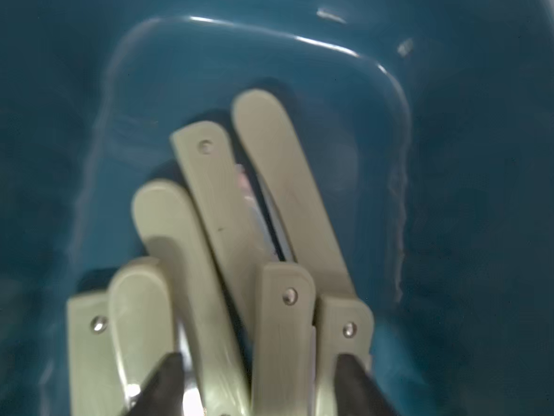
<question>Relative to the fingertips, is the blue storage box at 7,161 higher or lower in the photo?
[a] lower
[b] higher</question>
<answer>[b]</answer>
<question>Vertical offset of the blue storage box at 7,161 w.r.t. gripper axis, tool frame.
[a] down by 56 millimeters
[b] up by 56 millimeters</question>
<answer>[b]</answer>
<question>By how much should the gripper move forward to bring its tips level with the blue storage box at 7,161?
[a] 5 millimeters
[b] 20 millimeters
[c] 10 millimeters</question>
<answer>[b]</answer>
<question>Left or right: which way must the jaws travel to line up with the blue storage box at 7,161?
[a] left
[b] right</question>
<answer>[a]</answer>
